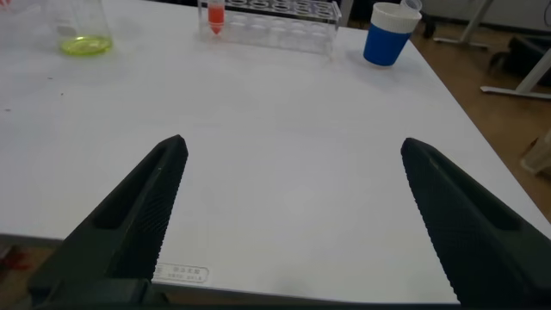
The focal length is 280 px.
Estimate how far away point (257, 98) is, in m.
0.392
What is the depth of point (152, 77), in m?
0.401
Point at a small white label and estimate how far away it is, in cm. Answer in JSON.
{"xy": [192, 275], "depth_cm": 21.4}
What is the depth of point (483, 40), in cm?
293.6
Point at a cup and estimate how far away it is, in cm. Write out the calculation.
Position in the image: (394, 17)
Edges: (371, 26), (410, 35)
Size in pixels = √((410 − 371)² + (35 − 26)²) = 40 px
Real size ≈ 6.5 cm
Distance = focal length × real size ÷ size in pixels = 280 × 6.5 ÷ 40 = 45.5 cm
